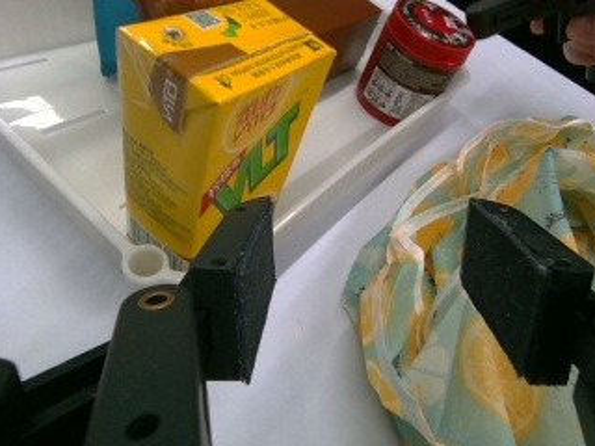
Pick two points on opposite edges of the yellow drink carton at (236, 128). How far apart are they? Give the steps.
True size: about 7.3 cm
Endpoints: (124, 134), (306, 125)
Size in the image = sqrt((306 - 124)^2 + (134 - 125)^2) = 182 px
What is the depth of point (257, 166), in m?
0.169
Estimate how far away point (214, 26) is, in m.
0.132
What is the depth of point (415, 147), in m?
0.319
